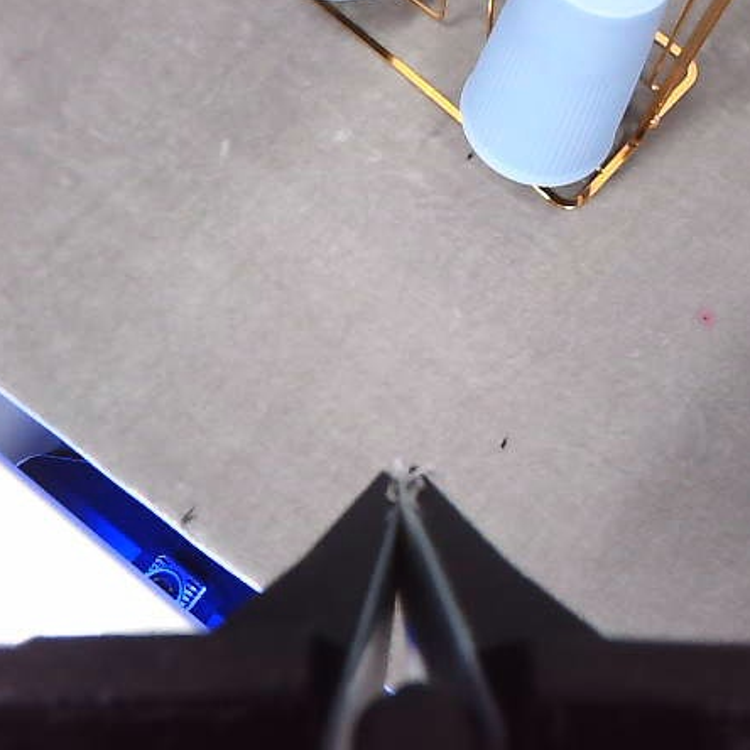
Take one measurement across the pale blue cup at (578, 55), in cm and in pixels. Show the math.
Actual span ≈ 6.6 cm
Edges: (496, 24), (637, 78)
Apparent span = √((637 - 496)² + (78 - 24)²) = 151 px
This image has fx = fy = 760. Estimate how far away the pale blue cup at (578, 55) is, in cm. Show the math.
Distance from the camera = focal length × actual span / apparent span = 760 × 6.6 / 151 = 33.2 cm
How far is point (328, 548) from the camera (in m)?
0.099
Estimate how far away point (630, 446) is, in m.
0.399
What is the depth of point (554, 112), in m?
0.345
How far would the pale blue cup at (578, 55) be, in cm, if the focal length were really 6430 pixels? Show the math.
Distance from the camera = focal length × actual span / apparent span = 6430 × 6.6 / 151 = 281.0 cm
